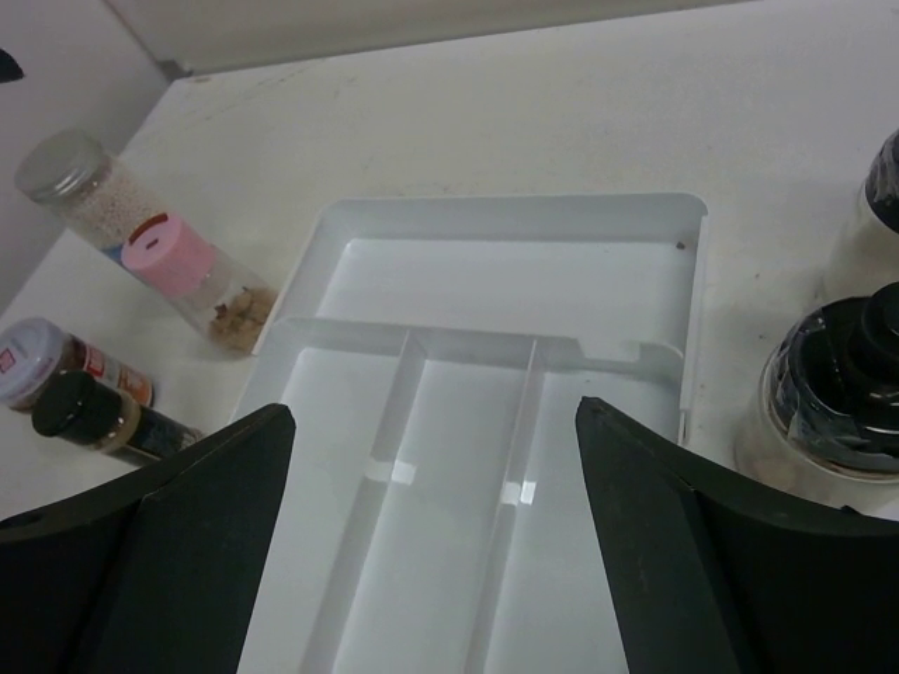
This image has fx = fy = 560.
Distance of the small black-capped bottle at (99, 417) from the lens?
(A) 147 centimeters
(B) 68 centimeters
(C) 31 centimeters
Answer:
C
How far ahead of your fingertips is the tray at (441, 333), counting only the way the gripper faces?
(A) 26 centimeters
(B) 7 centimeters
(C) 4 centimeters
(D) 14 centimeters
Answer:
D
How far would my fingertips travel in a straight line to get to the pink-capped jar?
(A) 53 centimeters
(B) 15 centimeters
(C) 8 centimeters
(D) 28 centimeters
Answer:
D
I need to line up with the small black-capped bottle at (99, 417). How far sideways?
(A) 20 centimeters to the right
(B) 20 centimeters to the left
Answer:
B
